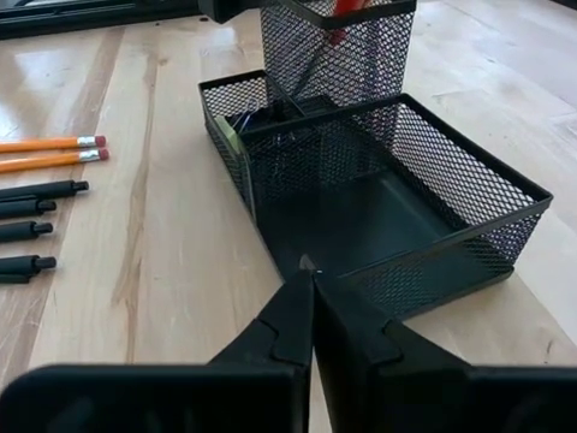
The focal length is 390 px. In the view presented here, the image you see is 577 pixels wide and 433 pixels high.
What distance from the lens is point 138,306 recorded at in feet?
0.62

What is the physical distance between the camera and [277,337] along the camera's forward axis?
0.07 m

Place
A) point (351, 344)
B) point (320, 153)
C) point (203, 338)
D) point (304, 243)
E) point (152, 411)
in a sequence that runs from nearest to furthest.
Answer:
point (152, 411), point (351, 344), point (203, 338), point (304, 243), point (320, 153)

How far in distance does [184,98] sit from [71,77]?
0.474 ft

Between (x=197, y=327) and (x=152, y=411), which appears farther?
(x=197, y=327)

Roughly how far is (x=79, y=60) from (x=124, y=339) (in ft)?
1.23

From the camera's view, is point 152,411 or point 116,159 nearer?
point 152,411

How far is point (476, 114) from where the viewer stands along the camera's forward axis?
0.31 m

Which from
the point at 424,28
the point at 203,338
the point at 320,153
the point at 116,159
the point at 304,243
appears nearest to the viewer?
the point at 203,338

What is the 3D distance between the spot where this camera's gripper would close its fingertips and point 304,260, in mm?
83

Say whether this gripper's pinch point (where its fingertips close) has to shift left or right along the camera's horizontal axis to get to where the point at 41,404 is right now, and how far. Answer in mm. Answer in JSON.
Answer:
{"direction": "left", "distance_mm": 28}

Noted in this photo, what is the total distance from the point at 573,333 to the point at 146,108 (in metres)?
0.33

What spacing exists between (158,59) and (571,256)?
0.41 meters

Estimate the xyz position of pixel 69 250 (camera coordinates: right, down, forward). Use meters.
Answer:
(-0.126, 0.020, 0.215)

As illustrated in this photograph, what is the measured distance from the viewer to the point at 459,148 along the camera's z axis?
0.22 meters

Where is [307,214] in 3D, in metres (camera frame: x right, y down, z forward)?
(0.011, -0.001, 0.230)

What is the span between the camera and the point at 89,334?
177 millimetres

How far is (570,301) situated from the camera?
0.605ft

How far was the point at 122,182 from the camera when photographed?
0.853ft

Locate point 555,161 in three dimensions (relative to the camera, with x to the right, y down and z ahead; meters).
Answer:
(0.176, -0.036, 0.261)

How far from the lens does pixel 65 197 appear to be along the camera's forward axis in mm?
250

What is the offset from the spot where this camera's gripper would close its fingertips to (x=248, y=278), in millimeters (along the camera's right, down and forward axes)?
(-27, 13, 89)

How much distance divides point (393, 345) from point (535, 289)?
0.534 ft

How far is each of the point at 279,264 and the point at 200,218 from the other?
61 mm

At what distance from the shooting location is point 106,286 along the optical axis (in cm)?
19.7

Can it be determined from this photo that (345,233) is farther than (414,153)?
No

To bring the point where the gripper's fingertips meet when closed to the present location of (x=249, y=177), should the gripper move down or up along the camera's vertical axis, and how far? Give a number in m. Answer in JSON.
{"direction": "up", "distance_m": 0.040}
